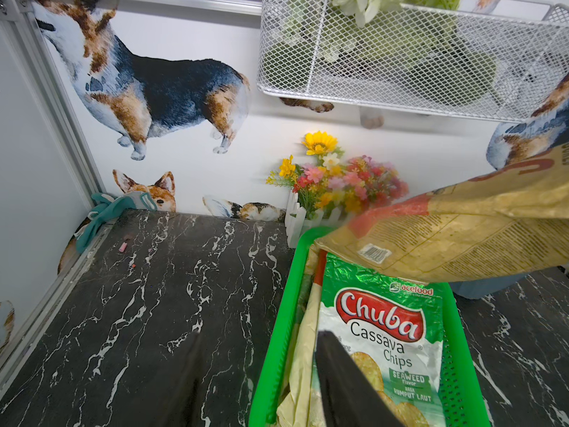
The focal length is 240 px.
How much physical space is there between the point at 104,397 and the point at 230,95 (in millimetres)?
503

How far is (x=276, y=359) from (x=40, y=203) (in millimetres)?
512

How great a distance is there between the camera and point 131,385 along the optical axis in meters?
0.339

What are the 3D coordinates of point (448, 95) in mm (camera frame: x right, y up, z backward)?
(233, 159, -362)

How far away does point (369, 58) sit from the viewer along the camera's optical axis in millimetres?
316

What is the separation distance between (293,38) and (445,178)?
0.492 metres

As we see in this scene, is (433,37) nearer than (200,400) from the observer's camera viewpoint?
Yes

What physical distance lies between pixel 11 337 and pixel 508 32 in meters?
0.851

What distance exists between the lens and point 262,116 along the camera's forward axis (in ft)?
1.574

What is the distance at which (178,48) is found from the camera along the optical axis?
0.395 meters

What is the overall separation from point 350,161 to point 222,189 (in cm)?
30.9

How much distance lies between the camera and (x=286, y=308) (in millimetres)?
364

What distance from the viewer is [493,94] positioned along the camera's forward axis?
358mm

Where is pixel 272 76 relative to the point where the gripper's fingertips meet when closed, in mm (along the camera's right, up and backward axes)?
(-9, 219, -217)

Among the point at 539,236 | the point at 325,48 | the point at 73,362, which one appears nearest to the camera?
the point at 539,236

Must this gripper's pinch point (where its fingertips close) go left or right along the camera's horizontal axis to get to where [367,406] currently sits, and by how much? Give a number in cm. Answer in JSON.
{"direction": "right", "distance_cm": 2.9}

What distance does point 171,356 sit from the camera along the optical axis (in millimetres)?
375

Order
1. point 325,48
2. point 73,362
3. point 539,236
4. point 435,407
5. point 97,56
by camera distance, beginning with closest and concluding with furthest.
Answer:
point 539,236, point 325,48, point 435,407, point 73,362, point 97,56

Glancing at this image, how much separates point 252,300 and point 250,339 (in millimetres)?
68

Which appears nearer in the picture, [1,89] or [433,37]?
[433,37]

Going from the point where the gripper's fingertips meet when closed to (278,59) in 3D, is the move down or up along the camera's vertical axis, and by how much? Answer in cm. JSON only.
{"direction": "up", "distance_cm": 23.4}

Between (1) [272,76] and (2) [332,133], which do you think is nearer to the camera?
(1) [272,76]

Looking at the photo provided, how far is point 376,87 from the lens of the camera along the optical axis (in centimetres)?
33.1

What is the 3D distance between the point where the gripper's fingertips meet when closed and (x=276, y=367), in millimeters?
252

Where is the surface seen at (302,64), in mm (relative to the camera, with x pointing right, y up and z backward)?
(21, 177, -302)

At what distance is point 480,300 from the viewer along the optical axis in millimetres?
549

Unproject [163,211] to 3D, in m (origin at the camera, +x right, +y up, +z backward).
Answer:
(-0.315, 0.004, -0.588)
